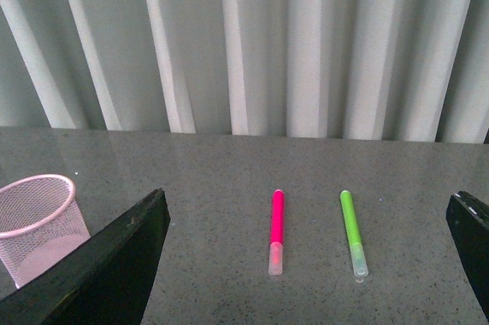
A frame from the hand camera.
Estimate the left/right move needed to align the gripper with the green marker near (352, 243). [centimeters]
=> 8.6 centimeters to the right.
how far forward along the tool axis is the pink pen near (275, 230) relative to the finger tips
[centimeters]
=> 22.6 centimeters.
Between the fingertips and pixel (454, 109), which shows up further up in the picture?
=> Pixel (454, 109).
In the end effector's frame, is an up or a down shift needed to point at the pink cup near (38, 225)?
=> Down.
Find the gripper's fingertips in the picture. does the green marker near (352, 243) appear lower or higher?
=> Lower.
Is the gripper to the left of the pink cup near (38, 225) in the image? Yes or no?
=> No.
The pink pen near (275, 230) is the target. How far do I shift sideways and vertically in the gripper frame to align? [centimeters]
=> 0.7 centimeters to the left, 25.9 centimeters down.
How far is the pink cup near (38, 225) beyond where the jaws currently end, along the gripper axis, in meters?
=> 0.136 meters.
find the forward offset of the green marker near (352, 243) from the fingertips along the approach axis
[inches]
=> 8.2 inches.
